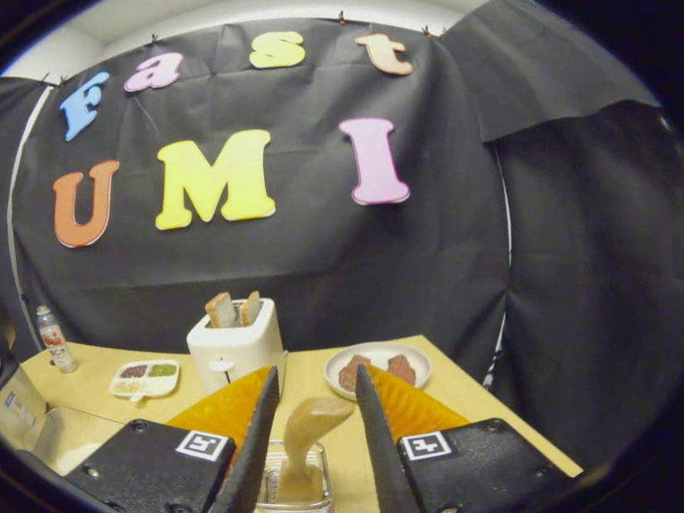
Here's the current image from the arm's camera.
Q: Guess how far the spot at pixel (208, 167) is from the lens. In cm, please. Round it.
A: Looks like 64 cm.
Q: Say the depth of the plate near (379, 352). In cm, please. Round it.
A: About 53 cm.
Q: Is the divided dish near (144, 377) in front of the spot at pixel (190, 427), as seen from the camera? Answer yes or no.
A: no
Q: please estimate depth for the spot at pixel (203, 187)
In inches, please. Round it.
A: Roughly 25 in.
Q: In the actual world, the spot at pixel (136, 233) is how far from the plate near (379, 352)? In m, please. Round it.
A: Around 0.74 m.
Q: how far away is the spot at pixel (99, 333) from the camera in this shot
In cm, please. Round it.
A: Around 55 cm.
